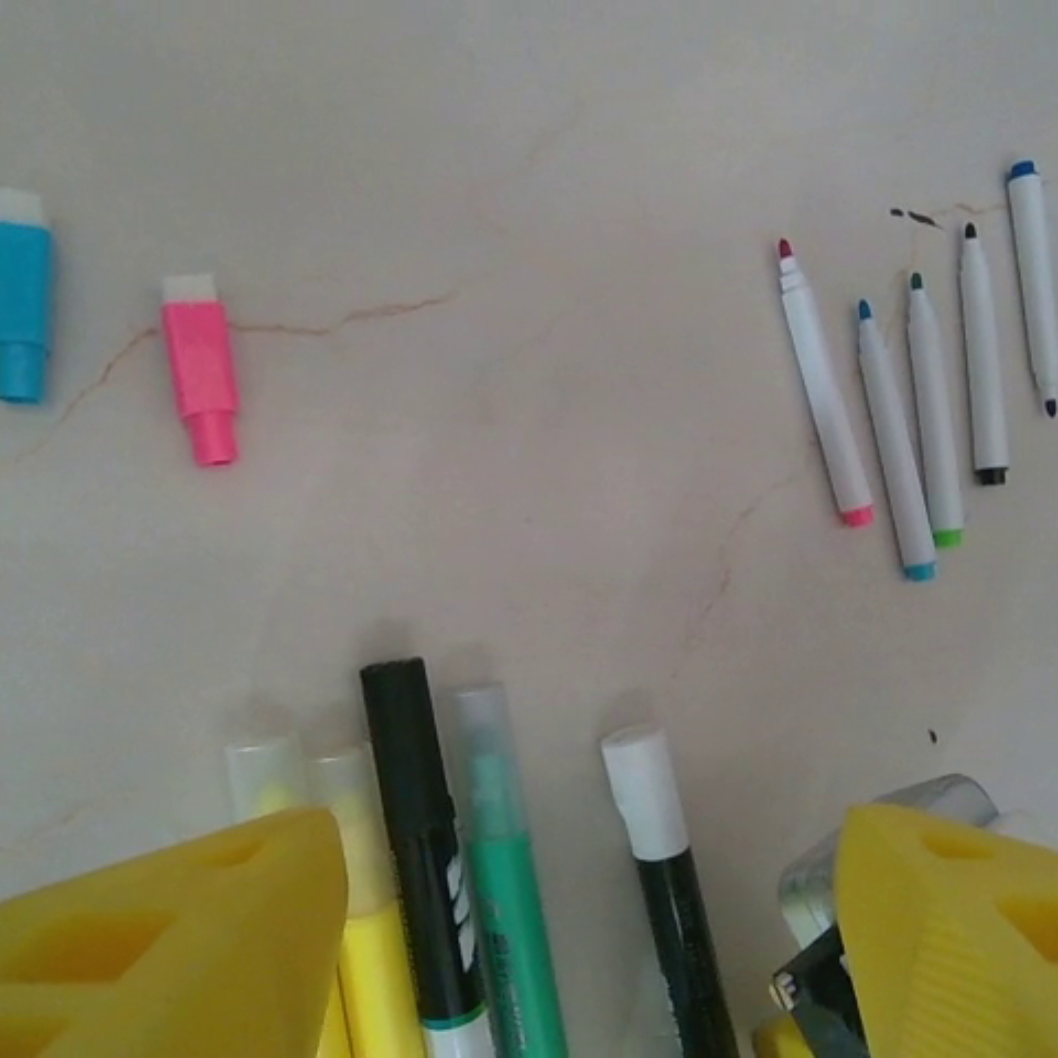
Prompt: From the viewpoint of someone looking back toward the camera, is the pink pen cap at 195,318 on their right or left? Format: JSON
Response: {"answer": "right"}

Prompt: If the pink pen cap at 195,318 were nudged away from the picture's centre line, which way would it travel, left or right? Format: JSON
Response: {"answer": "left"}

